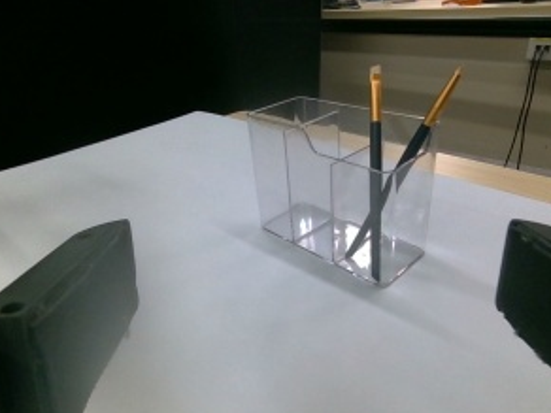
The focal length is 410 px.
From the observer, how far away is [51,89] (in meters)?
1.234

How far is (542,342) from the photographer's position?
0.082 m

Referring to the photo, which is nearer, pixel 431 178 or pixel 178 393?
pixel 178 393

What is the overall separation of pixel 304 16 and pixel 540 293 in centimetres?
138.9

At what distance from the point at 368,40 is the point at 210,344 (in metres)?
1.581

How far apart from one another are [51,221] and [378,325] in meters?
0.328

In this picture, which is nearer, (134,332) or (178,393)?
(178,393)

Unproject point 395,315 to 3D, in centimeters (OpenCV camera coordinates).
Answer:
(7.5, 6.9, 25.5)

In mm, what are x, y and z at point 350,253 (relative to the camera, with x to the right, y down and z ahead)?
(52, 33, 286)

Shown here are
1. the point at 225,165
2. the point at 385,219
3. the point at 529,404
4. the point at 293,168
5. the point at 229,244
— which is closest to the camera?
the point at 529,404

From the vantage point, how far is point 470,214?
34.9 centimetres

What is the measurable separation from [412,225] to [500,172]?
251 mm

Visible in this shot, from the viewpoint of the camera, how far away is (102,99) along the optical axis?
1359 mm

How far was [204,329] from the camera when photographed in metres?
0.260

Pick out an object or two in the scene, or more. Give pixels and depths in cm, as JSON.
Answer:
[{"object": "organizer", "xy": [304, 183], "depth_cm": 28.9}]

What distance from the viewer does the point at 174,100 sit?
155.4 cm

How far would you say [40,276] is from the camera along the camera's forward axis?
2.54 inches

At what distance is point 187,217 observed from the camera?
0.387 meters
